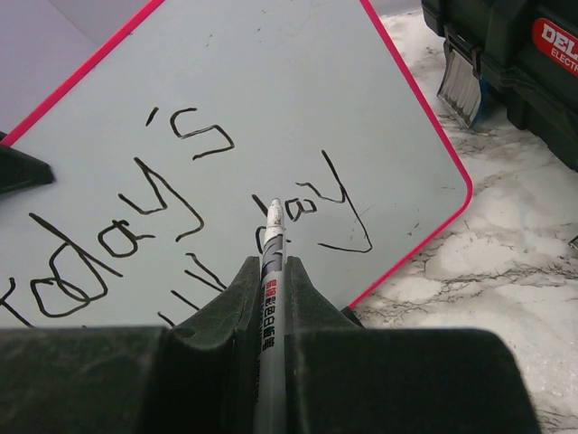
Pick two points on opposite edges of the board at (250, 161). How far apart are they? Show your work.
True span ~ 33.5 cm
Opposite edges: (50, 164), (458, 159)
Span in pixels = sqrt((458 - 50)**2 + (164 - 159)**2) = 408 px
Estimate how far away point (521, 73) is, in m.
0.284
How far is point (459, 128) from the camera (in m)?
0.407
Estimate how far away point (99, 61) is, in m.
0.233
